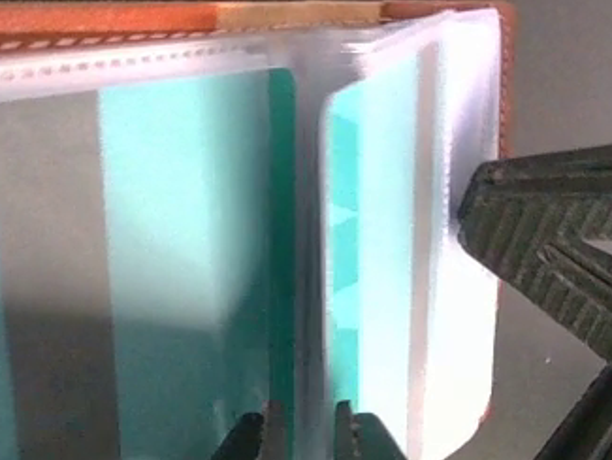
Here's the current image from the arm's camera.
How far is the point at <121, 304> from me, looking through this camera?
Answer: 7.9 cm
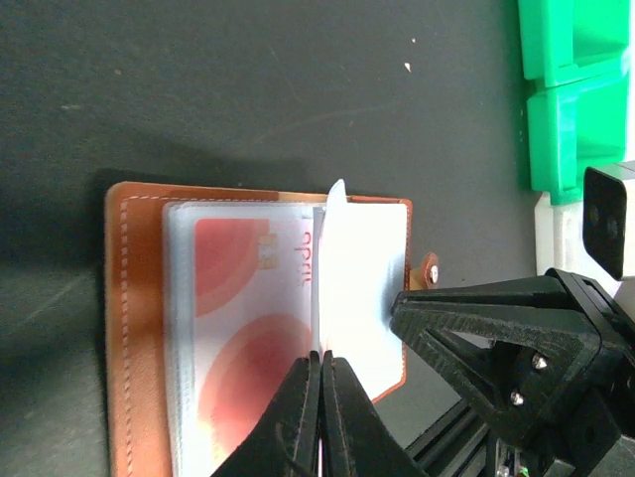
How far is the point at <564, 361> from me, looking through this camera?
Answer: 14.9 cm
